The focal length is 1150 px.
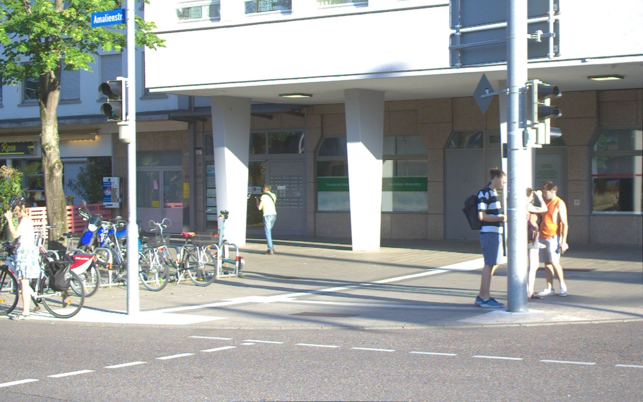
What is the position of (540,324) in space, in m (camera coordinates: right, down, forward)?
(2.80, 1.61, 14.57)

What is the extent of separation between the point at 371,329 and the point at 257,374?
3982 millimetres

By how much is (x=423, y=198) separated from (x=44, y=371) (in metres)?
22.9

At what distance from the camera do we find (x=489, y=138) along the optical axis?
3396 centimetres

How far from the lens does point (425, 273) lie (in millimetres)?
22609

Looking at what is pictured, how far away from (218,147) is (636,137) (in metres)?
13.6

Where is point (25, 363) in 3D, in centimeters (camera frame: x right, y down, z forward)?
(-276, 156, 1079)

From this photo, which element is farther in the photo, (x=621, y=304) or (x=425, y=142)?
(x=425, y=142)

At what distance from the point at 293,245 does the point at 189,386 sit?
20.8 m

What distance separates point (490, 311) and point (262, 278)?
7409 millimetres

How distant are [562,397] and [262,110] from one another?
25.8 m

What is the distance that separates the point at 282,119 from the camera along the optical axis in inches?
1394

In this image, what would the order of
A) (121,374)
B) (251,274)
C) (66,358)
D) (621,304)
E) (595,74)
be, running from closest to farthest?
(121,374)
(66,358)
(621,304)
(251,274)
(595,74)

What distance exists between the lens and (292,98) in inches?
1260

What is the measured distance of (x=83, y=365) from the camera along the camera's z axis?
10.7 metres

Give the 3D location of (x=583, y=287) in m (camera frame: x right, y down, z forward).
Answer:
(4.42, 1.51, 19.21)

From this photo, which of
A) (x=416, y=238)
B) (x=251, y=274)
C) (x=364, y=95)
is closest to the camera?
(x=251, y=274)

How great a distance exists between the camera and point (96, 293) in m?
18.1

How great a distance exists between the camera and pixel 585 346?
1232cm

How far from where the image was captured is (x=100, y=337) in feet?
43.0

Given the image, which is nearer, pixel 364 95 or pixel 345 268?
pixel 345 268

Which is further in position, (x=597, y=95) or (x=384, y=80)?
(x=597, y=95)

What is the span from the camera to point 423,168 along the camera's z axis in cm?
3356
